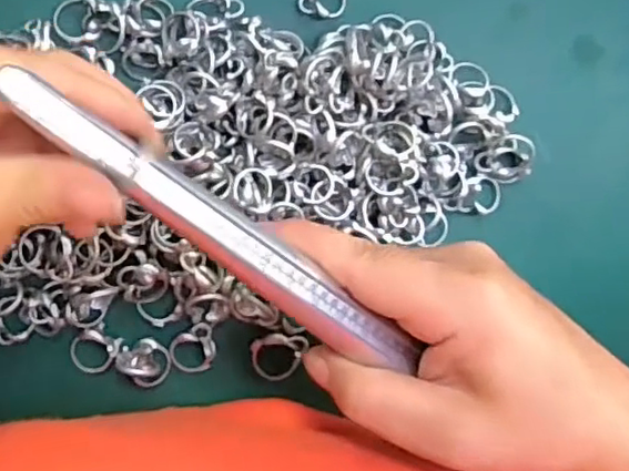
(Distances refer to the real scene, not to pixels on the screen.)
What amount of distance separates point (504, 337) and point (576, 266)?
0.18 metres

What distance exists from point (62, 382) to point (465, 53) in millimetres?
260

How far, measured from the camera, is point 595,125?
14.92 inches

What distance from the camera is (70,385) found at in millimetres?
310

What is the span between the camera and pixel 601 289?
0.40 metres

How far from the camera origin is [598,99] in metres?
0.38

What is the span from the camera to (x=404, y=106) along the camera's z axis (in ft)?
1.09

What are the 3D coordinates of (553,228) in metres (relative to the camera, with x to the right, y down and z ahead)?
(0.122, -0.007, 0.382)

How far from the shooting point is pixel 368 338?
0.801ft

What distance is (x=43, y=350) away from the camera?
0.30m

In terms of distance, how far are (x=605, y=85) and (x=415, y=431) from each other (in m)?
0.23

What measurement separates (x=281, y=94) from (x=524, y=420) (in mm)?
161

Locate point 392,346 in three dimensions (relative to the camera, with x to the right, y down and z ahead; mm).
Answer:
(25, 37, 249)

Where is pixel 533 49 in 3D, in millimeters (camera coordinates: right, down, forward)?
(112, -100, 363)

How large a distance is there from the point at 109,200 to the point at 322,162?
0.15 m

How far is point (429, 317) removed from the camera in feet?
0.75

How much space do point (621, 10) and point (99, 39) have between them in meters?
0.28

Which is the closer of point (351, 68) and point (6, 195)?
point (6, 195)

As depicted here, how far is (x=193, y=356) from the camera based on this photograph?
0.33 m
